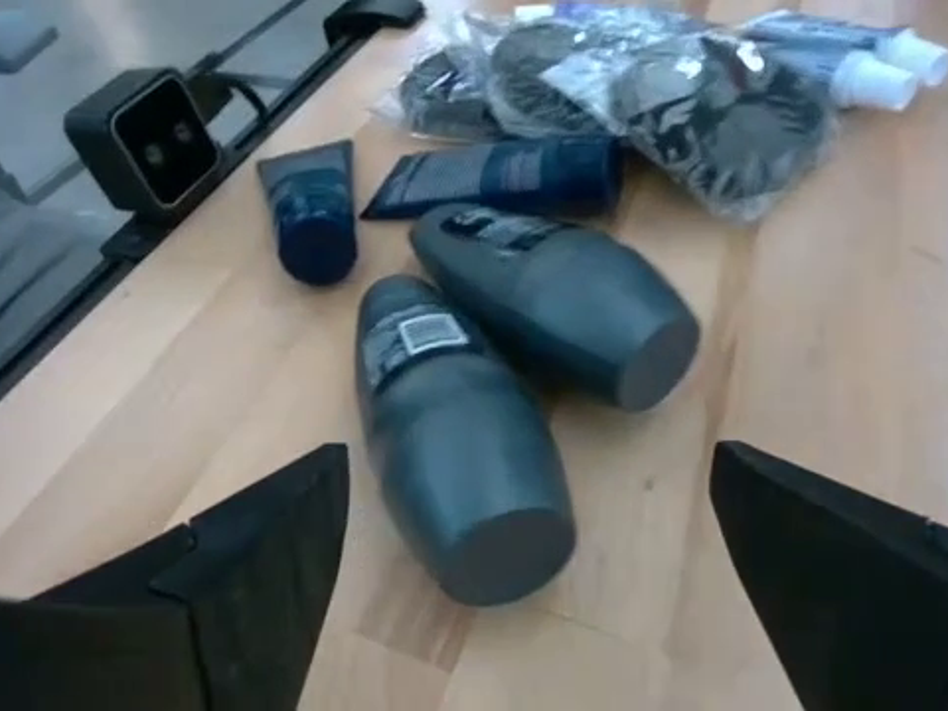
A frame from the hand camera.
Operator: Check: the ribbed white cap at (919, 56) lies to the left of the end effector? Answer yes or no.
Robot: no
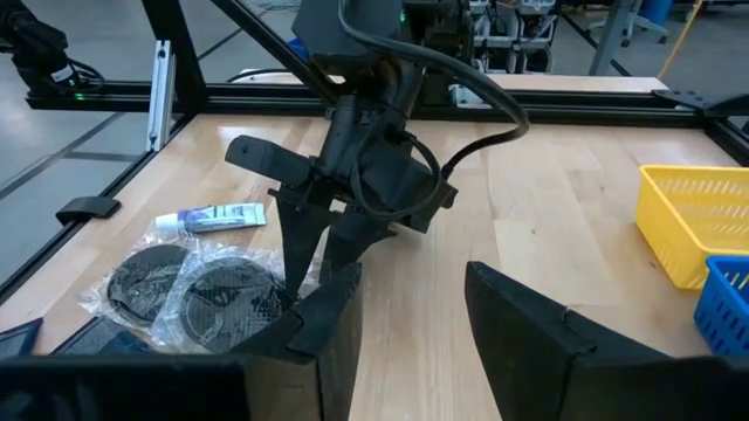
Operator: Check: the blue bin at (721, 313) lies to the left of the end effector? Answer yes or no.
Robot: no
